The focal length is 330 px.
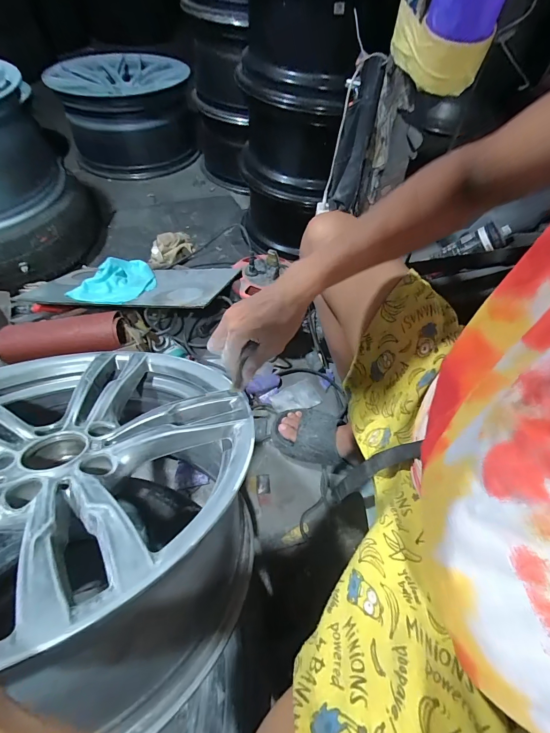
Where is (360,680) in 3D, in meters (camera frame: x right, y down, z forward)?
(0.062, 0.227, 0.237)

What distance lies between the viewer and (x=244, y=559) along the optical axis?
483 millimetres

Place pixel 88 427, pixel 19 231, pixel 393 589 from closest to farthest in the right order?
pixel 393 589, pixel 88 427, pixel 19 231

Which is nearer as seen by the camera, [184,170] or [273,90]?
[273,90]

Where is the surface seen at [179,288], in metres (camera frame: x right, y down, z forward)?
(-0.241, -0.196, 0.825)

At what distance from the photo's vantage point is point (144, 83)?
1383 mm

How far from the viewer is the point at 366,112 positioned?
510 mm

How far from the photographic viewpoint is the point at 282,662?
24.18 inches

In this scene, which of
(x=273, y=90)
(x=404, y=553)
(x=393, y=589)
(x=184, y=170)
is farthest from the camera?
(x=184, y=170)

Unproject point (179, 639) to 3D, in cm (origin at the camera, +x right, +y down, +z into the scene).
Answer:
(-10.5, 29.8, 35.9)

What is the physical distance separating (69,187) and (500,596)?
4.546 ft

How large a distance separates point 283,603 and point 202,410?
493 millimetres

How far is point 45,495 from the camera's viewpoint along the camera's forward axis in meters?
0.341

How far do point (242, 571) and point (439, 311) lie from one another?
461 millimetres

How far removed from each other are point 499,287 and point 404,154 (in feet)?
1.212

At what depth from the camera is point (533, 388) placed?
17.7 centimetres

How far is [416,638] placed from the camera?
0.258m

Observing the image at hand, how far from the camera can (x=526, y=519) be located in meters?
0.169

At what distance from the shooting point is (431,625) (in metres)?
0.275

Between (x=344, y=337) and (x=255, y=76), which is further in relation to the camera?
(x=255, y=76)

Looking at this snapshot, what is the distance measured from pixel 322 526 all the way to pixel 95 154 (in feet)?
5.192

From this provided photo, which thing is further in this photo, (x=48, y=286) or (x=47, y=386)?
(x=48, y=286)

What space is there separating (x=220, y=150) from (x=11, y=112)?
2.369ft
